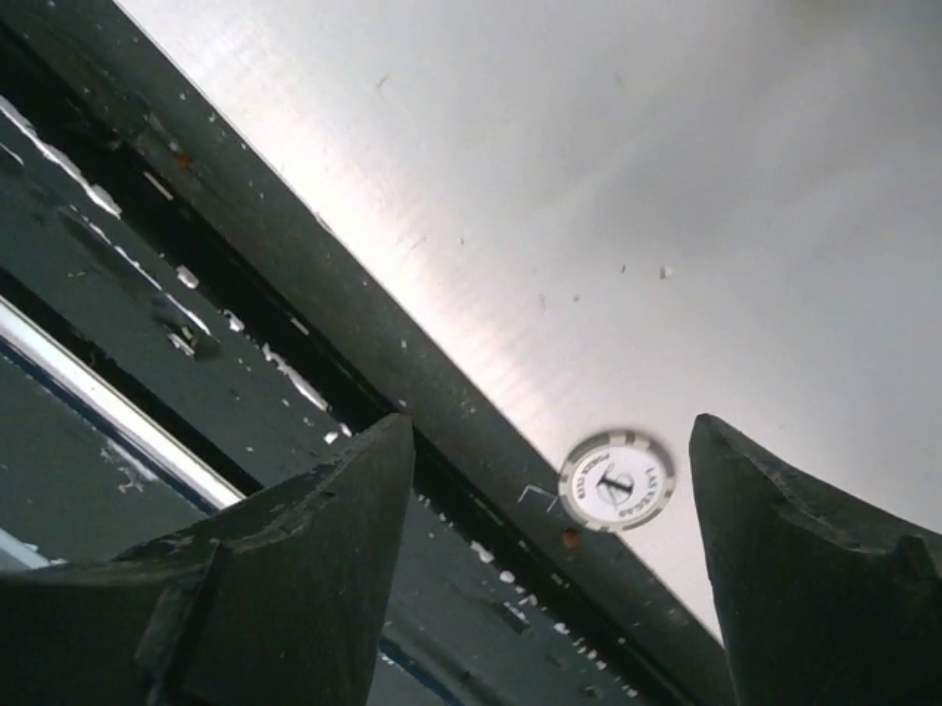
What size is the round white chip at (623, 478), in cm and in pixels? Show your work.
True size ≈ 4.1 cm
Opposite edges: (559, 497), (671, 465)
Apparent size = √((671 - 559)² + (497 - 465)²) = 116 px
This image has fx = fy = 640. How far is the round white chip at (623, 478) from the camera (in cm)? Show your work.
Distance from the camera = focal length × true size / apparent size = 640 × 4.1 / 116 = 22.6 cm
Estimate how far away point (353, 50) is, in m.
0.165
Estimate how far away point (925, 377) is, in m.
0.210
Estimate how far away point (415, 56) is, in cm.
16.7
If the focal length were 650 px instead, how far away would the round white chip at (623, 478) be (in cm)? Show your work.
Distance from the camera = focal length × true size / apparent size = 650 × 4.1 / 116 = 23.0 cm
